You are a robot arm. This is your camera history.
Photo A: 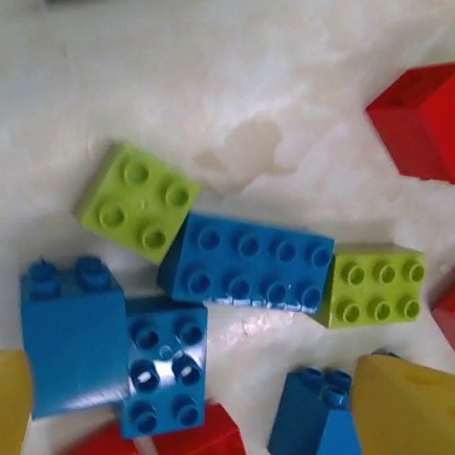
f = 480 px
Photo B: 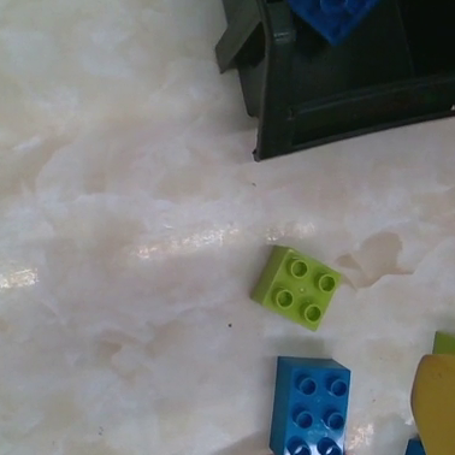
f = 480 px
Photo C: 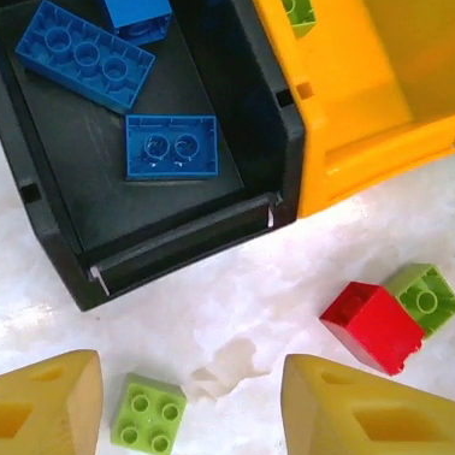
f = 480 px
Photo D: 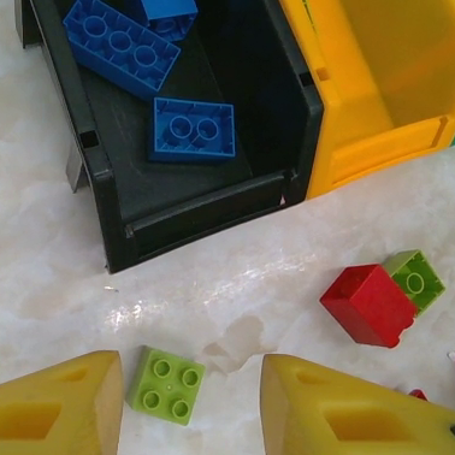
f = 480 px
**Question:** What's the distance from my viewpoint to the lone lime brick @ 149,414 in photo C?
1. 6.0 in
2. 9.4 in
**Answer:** 2. 9.4 in

